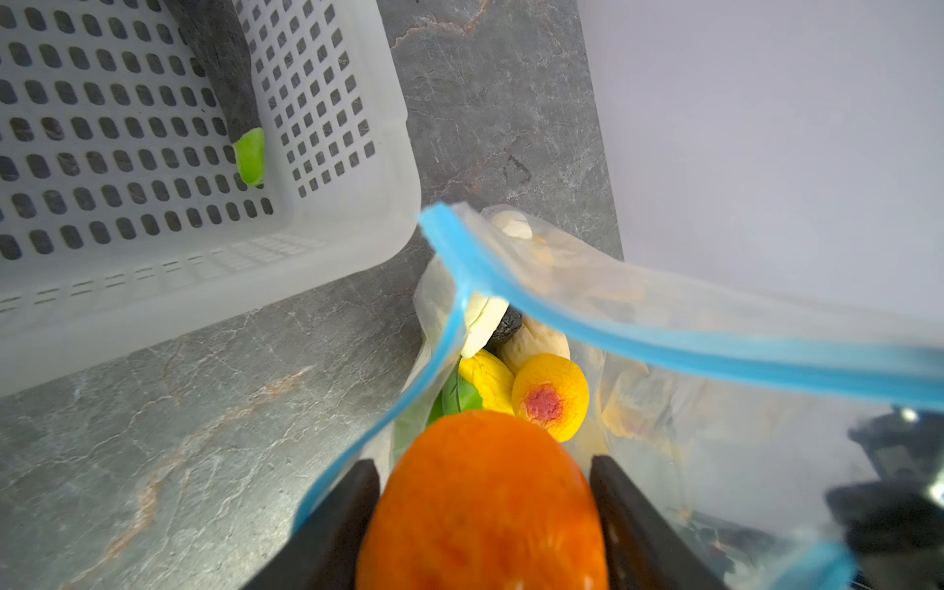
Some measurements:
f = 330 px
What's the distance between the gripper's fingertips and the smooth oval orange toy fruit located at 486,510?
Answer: 1.2 in.
